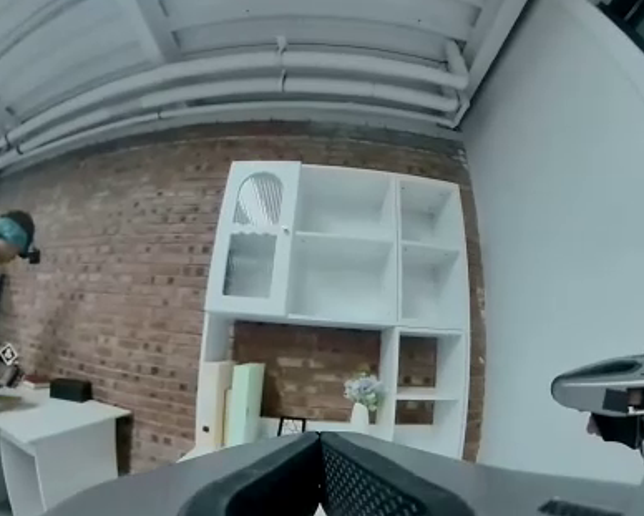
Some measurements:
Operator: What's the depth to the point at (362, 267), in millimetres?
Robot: 1180 mm
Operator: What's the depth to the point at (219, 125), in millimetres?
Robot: 1569 mm
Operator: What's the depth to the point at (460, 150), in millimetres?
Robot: 1576 mm
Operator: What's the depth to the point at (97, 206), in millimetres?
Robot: 1351 mm
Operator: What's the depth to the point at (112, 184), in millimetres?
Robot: 1407 mm
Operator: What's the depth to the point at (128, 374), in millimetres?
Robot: 1012 mm
